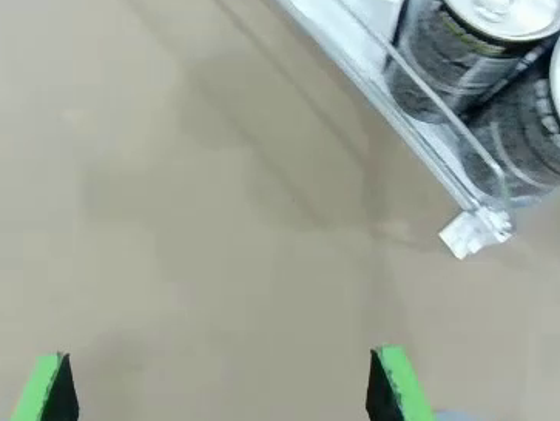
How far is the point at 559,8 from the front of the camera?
165 millimetres

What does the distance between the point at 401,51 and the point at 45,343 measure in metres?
0.238

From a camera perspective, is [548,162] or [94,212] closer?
[548,162]

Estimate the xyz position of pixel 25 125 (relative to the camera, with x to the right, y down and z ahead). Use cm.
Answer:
(-14.6, -4.8, 29.3)

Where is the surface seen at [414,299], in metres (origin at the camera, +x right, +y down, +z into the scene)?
(0.070, 0.047, 0.283)

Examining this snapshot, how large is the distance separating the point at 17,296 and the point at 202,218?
4.54 inches

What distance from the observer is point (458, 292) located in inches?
11.13

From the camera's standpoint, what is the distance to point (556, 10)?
16.5 cm

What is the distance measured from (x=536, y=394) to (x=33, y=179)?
1.007 feet

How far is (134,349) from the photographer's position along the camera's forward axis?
0.927ft

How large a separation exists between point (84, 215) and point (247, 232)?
0.294ft

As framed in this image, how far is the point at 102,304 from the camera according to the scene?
28.5cm

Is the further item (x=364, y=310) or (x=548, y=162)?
(x=364, y=310)

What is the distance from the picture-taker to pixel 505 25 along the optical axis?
6.54 inches

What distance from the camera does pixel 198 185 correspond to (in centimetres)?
28.9

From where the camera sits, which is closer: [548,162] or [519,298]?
[548,162]

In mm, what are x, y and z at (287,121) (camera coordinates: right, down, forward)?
(4, -47, 291)

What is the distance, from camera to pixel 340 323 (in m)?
0.282

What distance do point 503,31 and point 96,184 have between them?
0.714 feet

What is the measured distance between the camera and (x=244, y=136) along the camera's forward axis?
0.291 m

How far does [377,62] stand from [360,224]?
0.281 ft
